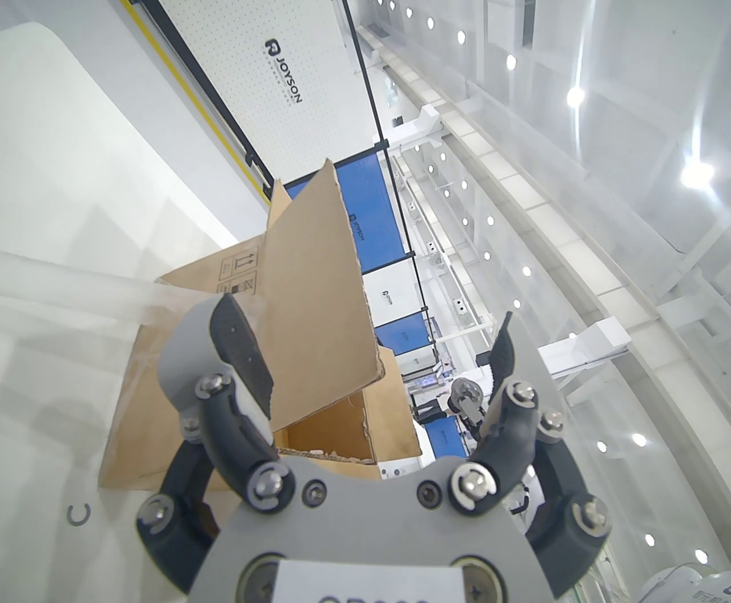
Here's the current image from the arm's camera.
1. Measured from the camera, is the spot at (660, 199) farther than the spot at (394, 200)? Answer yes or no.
yes
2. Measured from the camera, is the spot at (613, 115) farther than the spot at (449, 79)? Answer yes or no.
no
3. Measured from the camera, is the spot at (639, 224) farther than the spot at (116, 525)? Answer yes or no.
yes
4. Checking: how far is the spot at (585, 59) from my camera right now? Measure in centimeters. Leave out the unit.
359
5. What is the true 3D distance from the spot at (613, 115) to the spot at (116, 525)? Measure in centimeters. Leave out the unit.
584
